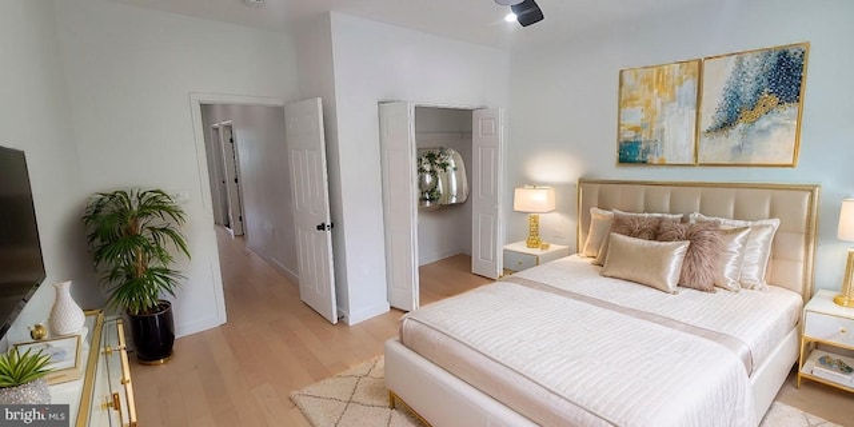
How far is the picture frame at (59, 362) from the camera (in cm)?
144.1
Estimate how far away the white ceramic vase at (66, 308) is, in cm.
165.3
